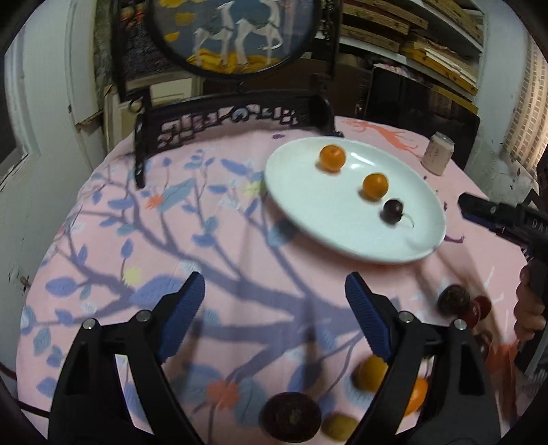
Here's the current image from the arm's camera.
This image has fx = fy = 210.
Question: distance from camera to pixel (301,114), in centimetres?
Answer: 40.6

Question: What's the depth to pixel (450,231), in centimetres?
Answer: 24.7

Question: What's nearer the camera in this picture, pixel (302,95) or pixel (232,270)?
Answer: pixel (232,270)

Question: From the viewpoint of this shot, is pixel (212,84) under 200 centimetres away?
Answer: Yep.

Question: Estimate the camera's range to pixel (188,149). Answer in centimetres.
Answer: 32.8

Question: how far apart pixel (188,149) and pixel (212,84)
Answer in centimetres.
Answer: 80.7

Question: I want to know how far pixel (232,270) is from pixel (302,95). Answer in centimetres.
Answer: 35.9

